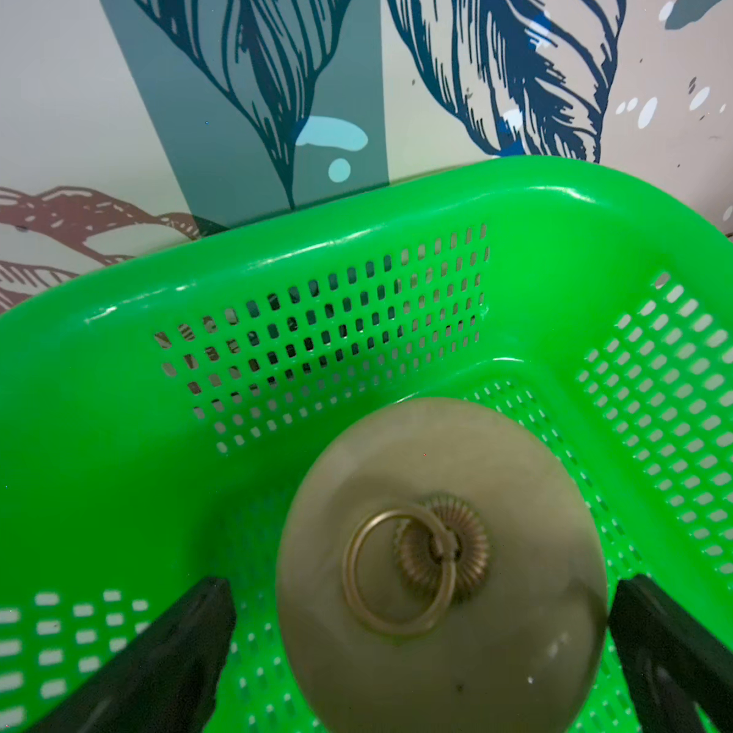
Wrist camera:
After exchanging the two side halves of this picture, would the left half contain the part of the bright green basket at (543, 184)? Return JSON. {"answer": "yes"}
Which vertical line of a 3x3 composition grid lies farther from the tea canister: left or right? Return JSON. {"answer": "left"}
